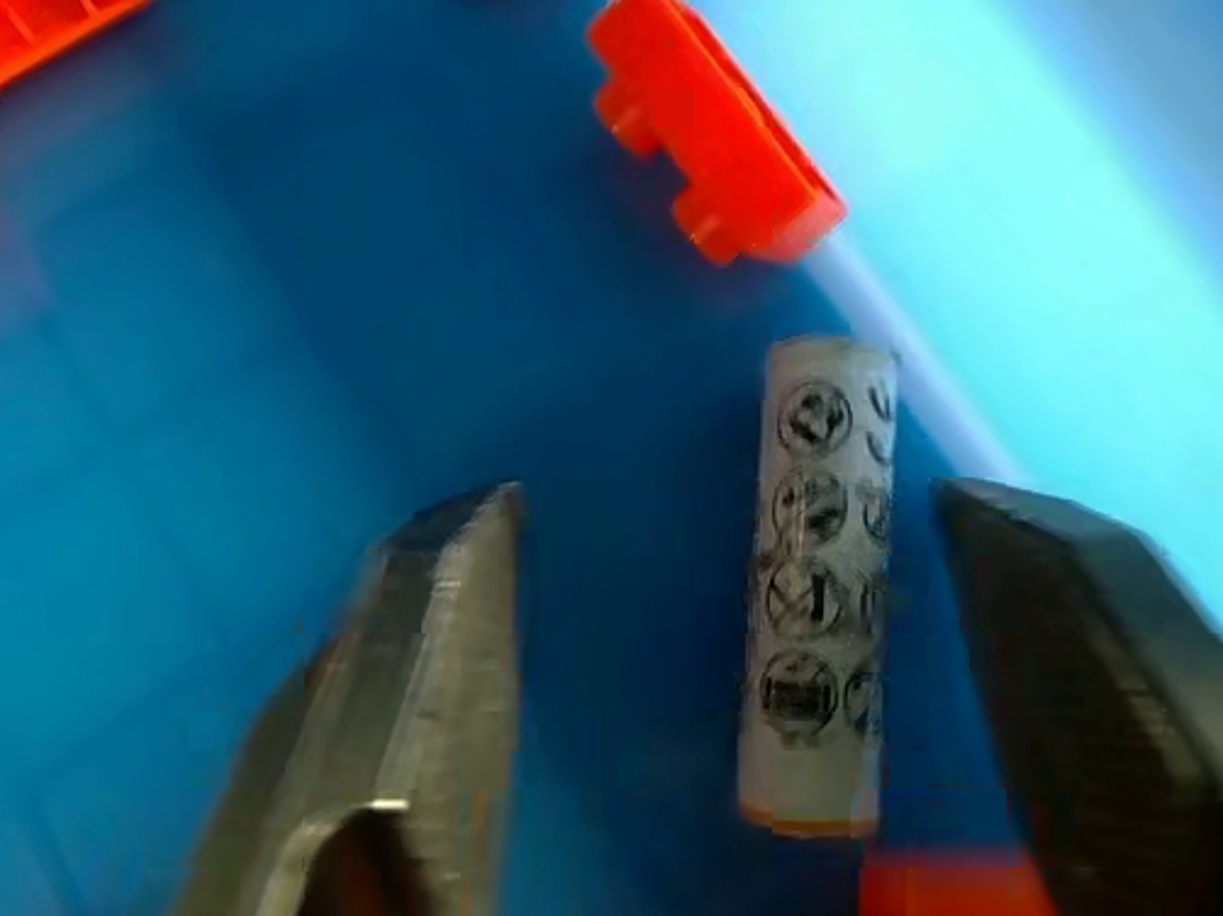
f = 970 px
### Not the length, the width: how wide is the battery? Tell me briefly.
The real width of the battery is roughly 0.5 inches.

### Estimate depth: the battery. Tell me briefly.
In camera coordinates, the battery has a depth of 3.9 inches.

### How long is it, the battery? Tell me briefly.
The estimated length of the battery is 2.0 inches.

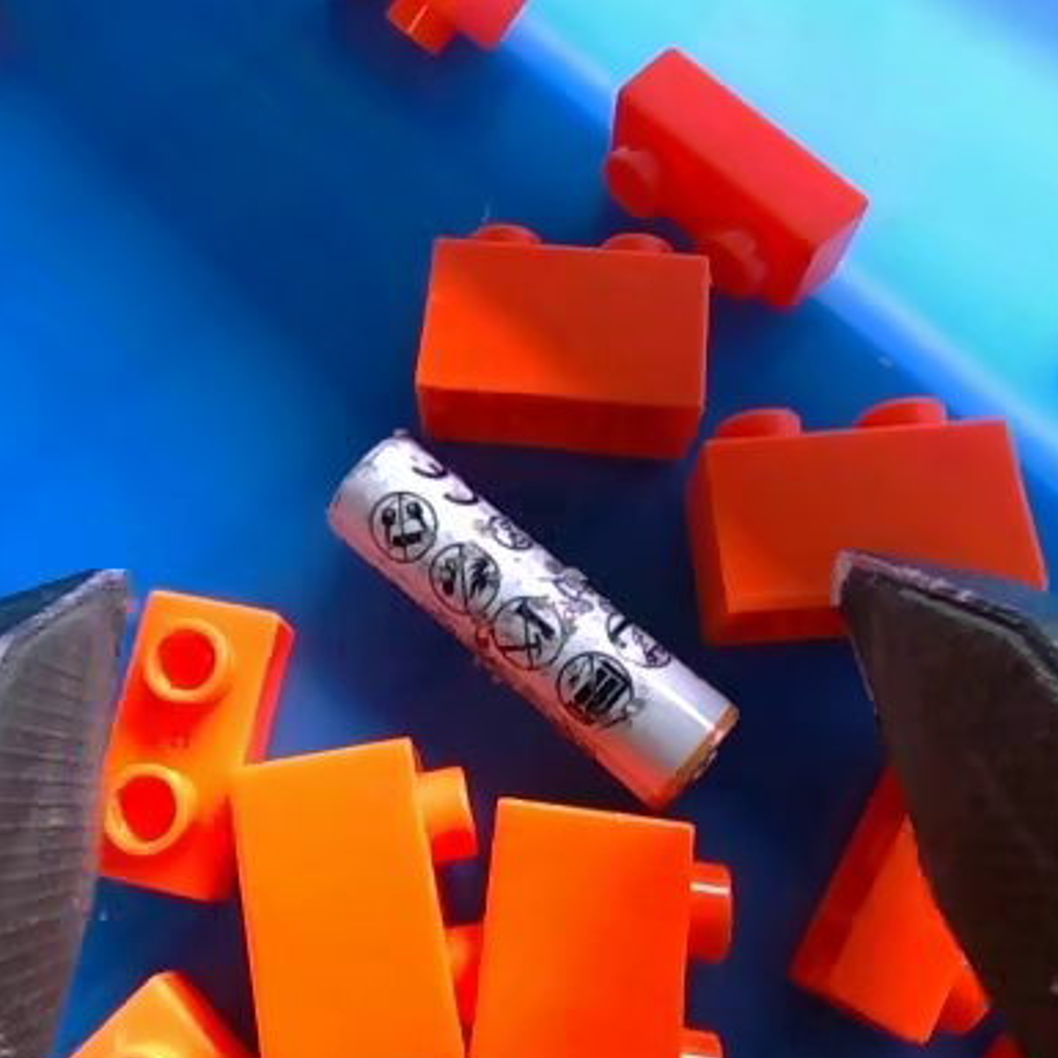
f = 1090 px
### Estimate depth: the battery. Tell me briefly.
In camera coordinates, the battery has a depth of 4.4 inches.

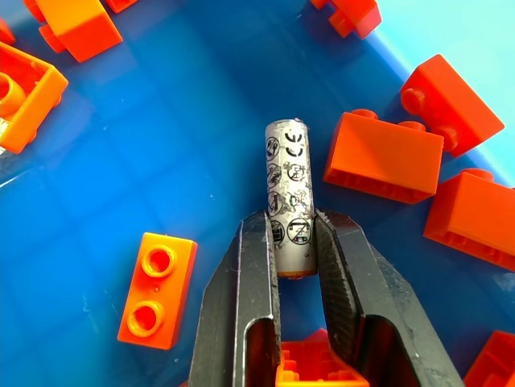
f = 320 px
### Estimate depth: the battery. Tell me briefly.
In camera coordinates, the battery has a depth of 3.9 inches.

